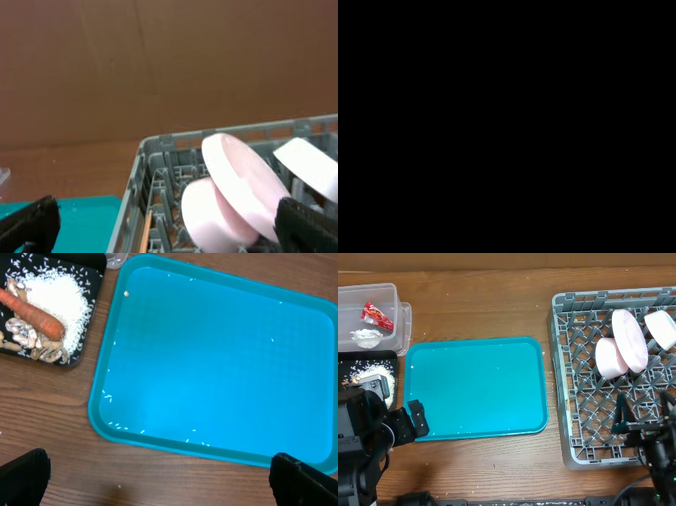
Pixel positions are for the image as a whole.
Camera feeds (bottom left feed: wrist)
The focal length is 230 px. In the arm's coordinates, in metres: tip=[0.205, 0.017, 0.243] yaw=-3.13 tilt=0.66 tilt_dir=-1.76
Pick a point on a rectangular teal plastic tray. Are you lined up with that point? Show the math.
Rectangular teal plastic tray: pixel (218, 358)
Where the gripper would land if lowered straight down: (133, 434)
Gap right in the image ≈ 0.134 m
Gap up in the image ≈ 0.122 m
Image right, in the arm's axes = (cos(yaw), sin(yaw)) = (cos(-3.13), sin(-3.13)) = (-1.000, -0.012)
Image up, in the arm's axes = (-sin(yaw), cos(yaw)) = (0.012, -1.000)
Move = gap right × image right + gap up × image up = 0.134 × (-1.000, -0.012) + 0.122 × (0.012, -1.000) = (-0.133, -0.124) m
Target = tip + move = (0.205, 0.017) + (-0.133, -0.124) = (0.072, -0.107) m
Distance to move = √((-0.133)² + (-0.124)²) = 0.182 m
Lined up (within 0.02 m)? 0.182 ≥ 0.02, so no
